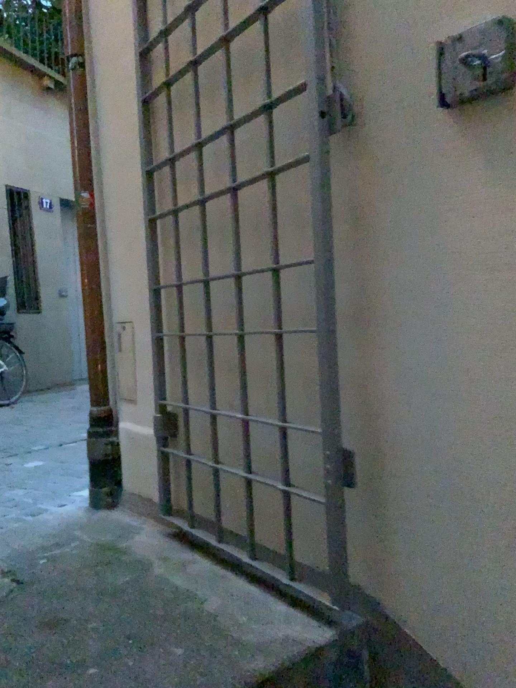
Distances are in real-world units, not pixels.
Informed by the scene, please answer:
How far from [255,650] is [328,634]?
0.56ft

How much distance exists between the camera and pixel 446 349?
1.07m

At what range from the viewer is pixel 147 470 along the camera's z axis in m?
2.00

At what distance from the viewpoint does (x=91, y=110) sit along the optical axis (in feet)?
7.36

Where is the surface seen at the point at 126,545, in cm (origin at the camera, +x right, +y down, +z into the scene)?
(-40, 63, 174)

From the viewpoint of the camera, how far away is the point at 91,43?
219 cm

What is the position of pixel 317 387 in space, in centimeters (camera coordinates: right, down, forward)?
(13, 11, 126)

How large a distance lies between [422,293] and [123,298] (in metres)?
1.26

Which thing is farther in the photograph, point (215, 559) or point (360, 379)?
point (215, 559)

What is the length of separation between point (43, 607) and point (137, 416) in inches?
29.8

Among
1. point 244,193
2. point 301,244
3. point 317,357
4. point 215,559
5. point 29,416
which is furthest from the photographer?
point 29,416

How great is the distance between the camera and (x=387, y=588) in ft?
3.99

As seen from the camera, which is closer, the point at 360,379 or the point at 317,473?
the point at 360,379

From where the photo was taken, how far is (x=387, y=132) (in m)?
1.14

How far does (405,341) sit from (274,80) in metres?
0.73

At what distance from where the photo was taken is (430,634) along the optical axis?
114 cm

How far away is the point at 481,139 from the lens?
0.99 meters

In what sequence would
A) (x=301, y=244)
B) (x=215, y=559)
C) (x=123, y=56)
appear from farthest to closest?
(x=123, y=56)
(x=215, y=559)
(x=301, y=244)

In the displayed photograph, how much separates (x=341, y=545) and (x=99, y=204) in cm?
161

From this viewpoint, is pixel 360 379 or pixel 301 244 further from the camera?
pixel 301 244

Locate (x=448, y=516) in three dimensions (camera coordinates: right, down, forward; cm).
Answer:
(36, 34, 109)

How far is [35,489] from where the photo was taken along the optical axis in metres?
2.45

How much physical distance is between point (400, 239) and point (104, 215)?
1423 millimetres
